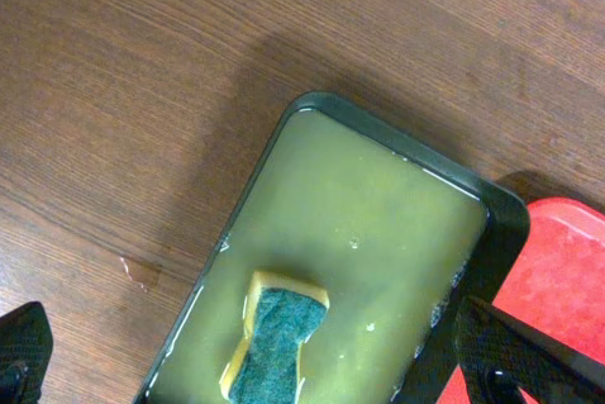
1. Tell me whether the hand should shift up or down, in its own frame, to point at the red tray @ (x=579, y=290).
down
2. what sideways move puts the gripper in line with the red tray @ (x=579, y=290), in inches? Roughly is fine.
right by 10 inches
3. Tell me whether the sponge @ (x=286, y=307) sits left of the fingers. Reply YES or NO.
NO
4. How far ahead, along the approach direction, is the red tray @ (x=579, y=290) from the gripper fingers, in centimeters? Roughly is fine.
18 centimeters
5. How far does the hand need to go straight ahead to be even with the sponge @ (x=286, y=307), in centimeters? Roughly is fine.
14 centimeters
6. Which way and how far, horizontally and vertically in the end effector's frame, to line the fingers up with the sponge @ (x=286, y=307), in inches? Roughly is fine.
right by 1 inch; down by 5 inches
